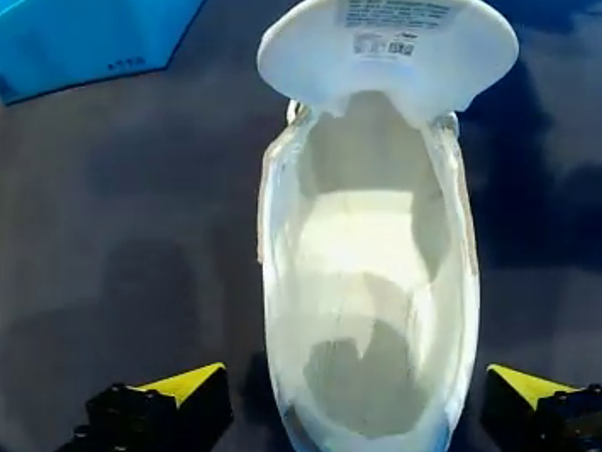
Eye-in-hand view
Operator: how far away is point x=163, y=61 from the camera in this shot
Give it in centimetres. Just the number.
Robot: 31.6
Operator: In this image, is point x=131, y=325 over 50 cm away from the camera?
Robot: no
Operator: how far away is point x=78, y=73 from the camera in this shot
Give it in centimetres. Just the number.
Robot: 32.3
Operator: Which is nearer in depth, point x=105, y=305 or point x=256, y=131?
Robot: point x=105, y=305
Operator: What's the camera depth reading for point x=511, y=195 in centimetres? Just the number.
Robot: 23.0
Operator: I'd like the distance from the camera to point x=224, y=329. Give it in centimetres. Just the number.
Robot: 22.1
